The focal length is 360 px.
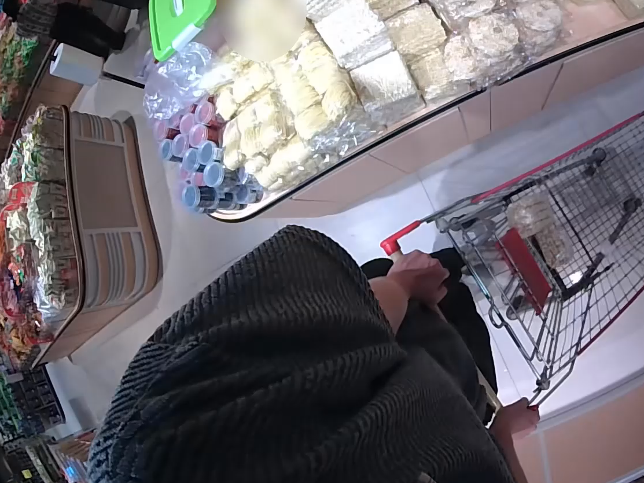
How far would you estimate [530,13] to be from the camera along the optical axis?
0.585 metres

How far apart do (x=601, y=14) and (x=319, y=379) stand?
3.628 feet

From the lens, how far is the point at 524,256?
0.898m

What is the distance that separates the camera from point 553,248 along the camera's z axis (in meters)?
0.883

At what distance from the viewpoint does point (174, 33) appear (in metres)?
0.777

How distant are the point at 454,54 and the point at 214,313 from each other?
77.8cm

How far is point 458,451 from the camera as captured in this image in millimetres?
213

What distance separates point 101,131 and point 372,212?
7.097 feet

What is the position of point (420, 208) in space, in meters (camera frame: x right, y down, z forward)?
(0.434, -0.147, 1.526)

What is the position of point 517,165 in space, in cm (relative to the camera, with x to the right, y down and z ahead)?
(87.6, -34.8, 141.1)

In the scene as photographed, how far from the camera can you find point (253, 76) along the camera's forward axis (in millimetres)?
833

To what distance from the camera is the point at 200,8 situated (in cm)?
73.9

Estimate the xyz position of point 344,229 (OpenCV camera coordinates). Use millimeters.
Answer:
(105, -55, 1682)

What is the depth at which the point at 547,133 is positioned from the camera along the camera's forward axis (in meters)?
1.271

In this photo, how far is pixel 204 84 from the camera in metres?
0.852

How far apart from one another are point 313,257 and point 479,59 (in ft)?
2.091
